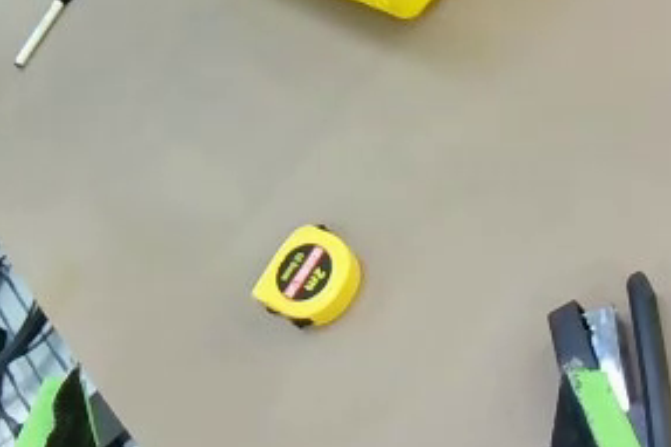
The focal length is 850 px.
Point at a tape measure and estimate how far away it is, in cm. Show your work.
Position in the image: (309, 282)
Edge pixels: (288, 316), (340, 238)
Apparent size = √((340 - 288)² + (316 - 238)²) = 94 px
Actual size ≈ 5.8 cm
Depth = focal length × actual size / apparent size = 850 × 5.8 / 94 = 52.4 cm
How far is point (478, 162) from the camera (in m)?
0.53
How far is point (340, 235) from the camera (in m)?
0.55
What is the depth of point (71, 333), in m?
0.63
